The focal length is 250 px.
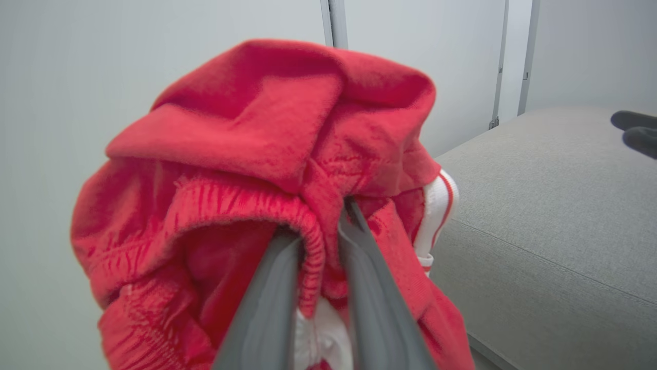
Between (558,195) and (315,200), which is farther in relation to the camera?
(558,195)

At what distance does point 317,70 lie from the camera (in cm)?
9.4

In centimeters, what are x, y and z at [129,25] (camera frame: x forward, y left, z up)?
(43.2, 35.7, 27.0)

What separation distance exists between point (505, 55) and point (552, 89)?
0.914ft

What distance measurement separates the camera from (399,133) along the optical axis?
9.7cm

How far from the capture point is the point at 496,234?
417mm

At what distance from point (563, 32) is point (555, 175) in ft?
3.11

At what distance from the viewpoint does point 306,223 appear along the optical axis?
0.08 meters

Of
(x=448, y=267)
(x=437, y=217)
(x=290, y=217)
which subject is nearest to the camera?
(x=290, y=217)

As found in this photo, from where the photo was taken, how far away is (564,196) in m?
0.43

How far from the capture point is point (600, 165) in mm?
485

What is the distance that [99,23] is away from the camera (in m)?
0.41

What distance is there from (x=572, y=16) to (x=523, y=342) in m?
1.27

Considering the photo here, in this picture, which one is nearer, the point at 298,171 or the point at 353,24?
the point at 298,171

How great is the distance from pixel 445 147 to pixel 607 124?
588mm

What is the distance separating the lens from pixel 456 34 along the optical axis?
1009 mm

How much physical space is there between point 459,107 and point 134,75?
123.6 cm

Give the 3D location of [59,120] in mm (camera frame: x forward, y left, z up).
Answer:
(409, 465, 97)

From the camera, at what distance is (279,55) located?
0.10m

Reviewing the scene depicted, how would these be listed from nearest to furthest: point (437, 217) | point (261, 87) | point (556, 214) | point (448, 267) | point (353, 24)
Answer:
point (261, 87), point (437, 217), point (556, 214), point (448, 267), point (353, 24)

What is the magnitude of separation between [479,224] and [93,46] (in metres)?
0.74

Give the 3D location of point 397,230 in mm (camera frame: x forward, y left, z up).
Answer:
(103, -28, -22)

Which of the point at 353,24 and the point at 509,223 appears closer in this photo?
the point at 509,223
